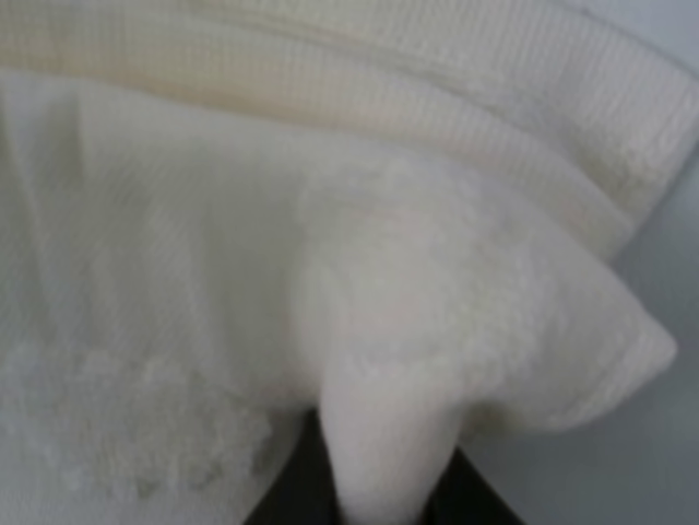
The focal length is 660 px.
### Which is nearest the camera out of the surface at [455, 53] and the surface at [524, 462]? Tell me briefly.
the surface at [455, 53]

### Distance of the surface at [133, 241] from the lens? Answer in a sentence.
That's 11.6 cm.

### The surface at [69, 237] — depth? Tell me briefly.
Maybe 11.7 cm.

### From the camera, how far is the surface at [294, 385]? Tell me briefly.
Around 11.6 cm.

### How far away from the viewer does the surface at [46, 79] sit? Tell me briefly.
Looks like 11.2 cm.

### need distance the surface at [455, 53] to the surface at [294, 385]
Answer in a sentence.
I'd say 6.2 cm.

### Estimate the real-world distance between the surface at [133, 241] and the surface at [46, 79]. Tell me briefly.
Straight line: 3.0 cm.

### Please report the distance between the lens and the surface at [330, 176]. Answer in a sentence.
It's roughly 10.4 cm from the lens.

